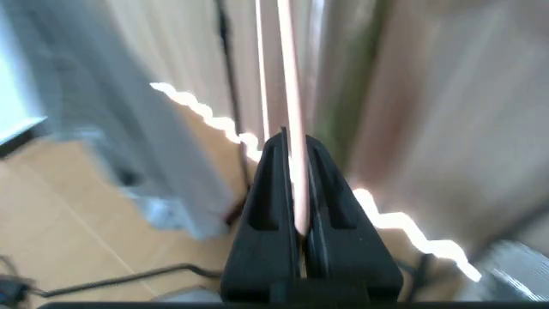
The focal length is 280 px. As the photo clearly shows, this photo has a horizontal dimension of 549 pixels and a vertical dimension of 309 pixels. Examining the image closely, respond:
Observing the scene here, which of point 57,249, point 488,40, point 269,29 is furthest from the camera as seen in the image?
point 57,249

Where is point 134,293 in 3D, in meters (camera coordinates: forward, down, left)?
(1.031, 0.505, 0.508)

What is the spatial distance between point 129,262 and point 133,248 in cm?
5.4

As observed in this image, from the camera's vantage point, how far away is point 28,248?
1154 millimetres

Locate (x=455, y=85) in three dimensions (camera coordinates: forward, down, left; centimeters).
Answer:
(67.0, -17.0, -44.1)

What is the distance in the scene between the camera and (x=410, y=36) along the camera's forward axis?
0.636 meters

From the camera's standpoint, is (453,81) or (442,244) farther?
(442,244)

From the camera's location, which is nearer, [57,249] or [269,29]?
[269,29]

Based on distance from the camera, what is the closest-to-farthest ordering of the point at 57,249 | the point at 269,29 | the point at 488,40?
the point at 488,40 < the point at 269,29 < the point at 57,249

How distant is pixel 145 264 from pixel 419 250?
41.45 inches

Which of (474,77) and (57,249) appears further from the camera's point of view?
(57,249)

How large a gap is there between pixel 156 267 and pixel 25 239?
0.603 meters

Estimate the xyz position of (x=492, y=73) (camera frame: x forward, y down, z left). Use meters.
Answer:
(0.608, -0.181, -0.482)

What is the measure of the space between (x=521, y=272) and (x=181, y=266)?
3.436ft

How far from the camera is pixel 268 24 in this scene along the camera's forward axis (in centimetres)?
81.6

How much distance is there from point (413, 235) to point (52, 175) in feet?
5.400

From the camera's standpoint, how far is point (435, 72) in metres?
0.670

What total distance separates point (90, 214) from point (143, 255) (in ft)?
1.116

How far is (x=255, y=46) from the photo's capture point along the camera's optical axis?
0.906 m

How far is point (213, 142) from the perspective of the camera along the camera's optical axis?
1.422m

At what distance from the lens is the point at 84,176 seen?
1.339 metres

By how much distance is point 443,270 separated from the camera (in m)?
1.011

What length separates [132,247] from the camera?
113.4 cm
